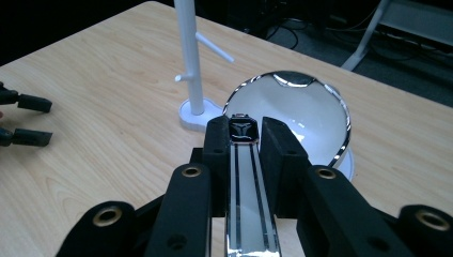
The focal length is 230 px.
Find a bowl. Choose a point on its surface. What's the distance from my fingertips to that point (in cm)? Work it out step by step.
Where the fingertips would meet: pixel (244, 142), depth ≈ 11.2 cm
Bowl: pixel (285, 95), depth ≈ 29.3 cm
Forward = object depth - fingertip depth = 29.3 - 11.2 = 18.1 cm
Right of the fingertips ≈ 6.6 cm
Down from the fingertips ≈ -4.7 cm
Total distance = √(forward² + right² + down²) = √(18.1² + 6.6² + (-4.7)²) = 19.8 cm
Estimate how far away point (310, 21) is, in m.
1.788
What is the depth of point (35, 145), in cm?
32.1
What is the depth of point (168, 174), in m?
0.305
